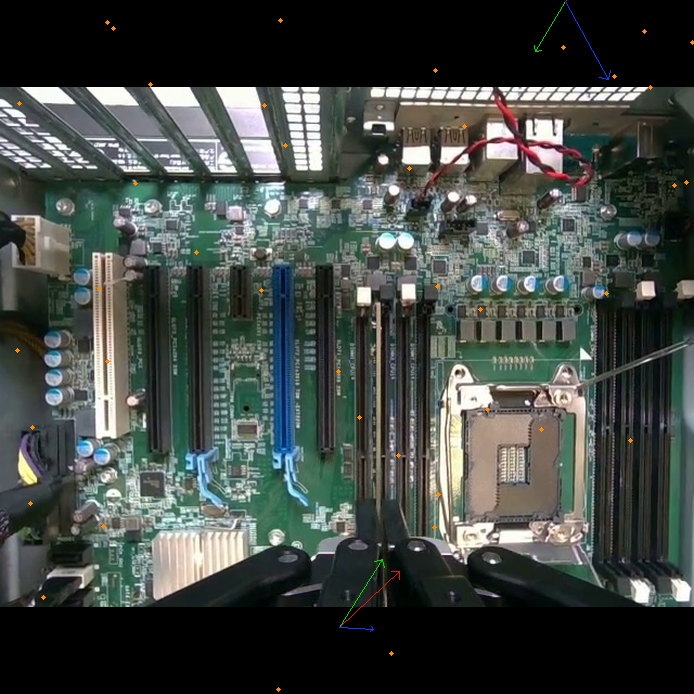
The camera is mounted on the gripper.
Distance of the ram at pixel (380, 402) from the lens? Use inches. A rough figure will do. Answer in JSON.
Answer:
{"answer_in": 8}
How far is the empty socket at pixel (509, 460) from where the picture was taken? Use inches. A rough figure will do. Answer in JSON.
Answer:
{"answer_in": 9}
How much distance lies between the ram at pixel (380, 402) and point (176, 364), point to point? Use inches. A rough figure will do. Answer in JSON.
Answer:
{"answer_in": 4}
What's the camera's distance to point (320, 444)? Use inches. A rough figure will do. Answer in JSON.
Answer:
{"answer_in": 8}
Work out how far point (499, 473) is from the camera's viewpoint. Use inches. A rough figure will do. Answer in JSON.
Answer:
{"answer_in": 9}
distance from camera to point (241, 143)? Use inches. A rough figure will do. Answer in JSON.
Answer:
{"answer_in": 7}
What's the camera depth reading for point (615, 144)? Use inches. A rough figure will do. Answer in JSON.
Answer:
{"answer_in": 8}
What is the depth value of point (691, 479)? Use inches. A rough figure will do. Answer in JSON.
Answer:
{"answer_in": 9}
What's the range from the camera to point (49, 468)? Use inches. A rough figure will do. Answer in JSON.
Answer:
{"answer_in": 7}
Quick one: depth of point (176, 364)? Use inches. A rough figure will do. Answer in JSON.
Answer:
{"answer_in": 8}
